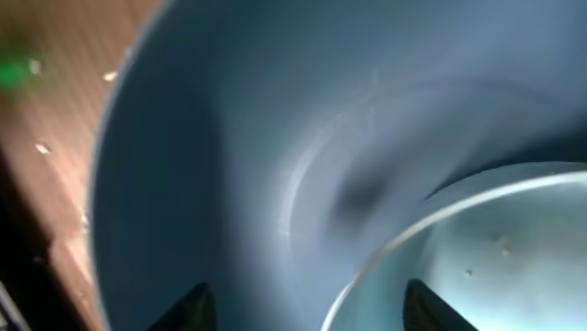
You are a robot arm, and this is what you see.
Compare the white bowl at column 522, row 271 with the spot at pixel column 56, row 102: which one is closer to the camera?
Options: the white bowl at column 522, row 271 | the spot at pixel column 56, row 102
the white bowl at column 522, row 271
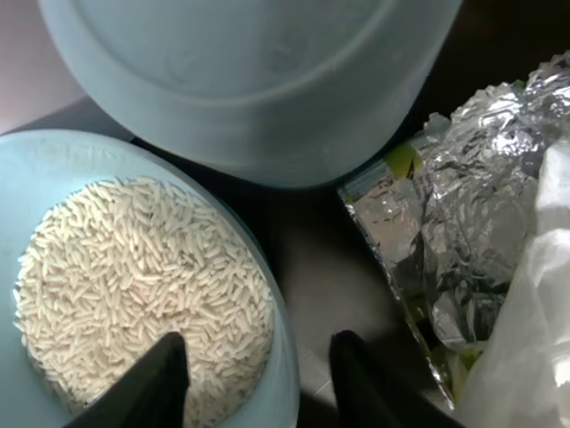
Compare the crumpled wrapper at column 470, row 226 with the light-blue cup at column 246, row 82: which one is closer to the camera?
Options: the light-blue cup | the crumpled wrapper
the light-blue cup
